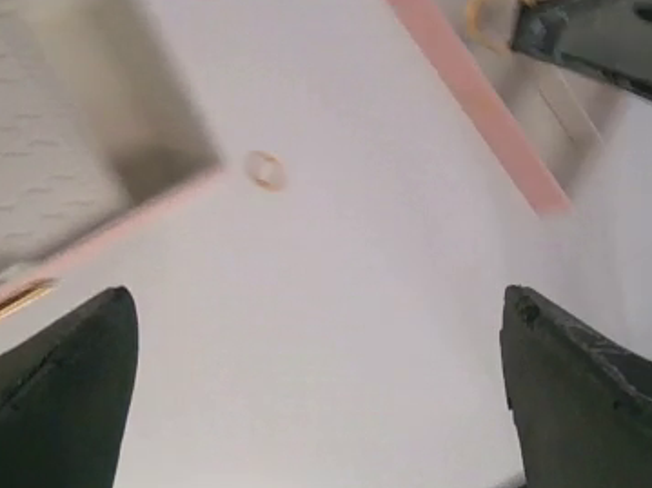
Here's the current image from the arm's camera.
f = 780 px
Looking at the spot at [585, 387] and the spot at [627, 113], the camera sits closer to the spot at [585, 387].
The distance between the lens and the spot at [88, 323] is 12.0 centimeters.
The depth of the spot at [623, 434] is 8.9 centimeters.
